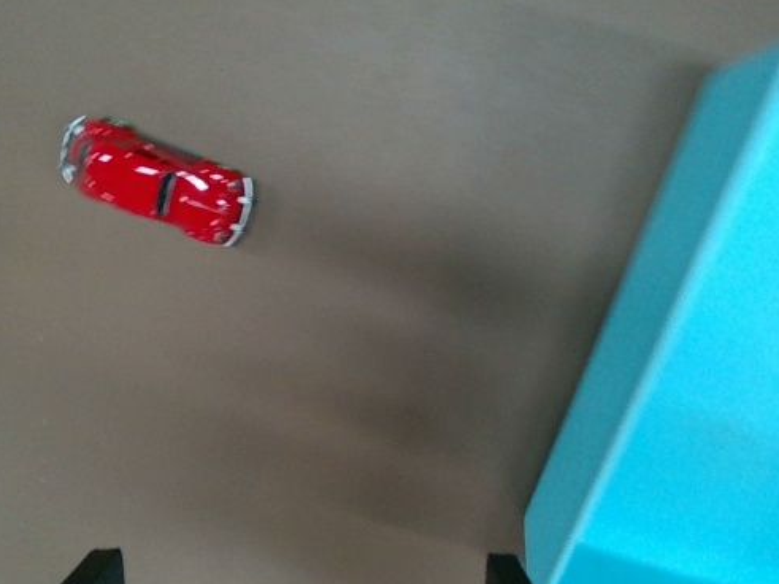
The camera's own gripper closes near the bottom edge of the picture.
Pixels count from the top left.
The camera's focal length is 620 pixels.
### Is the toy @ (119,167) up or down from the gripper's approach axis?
up

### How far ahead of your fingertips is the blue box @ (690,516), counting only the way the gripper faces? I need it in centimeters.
22.7 cm

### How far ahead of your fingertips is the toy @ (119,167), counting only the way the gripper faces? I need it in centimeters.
19.8 cm

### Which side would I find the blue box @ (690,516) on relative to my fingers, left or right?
right

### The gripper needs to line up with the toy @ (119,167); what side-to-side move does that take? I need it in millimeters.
left 118 mm

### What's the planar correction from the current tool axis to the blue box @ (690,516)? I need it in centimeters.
right 23.6 cm, down 8.0 cm

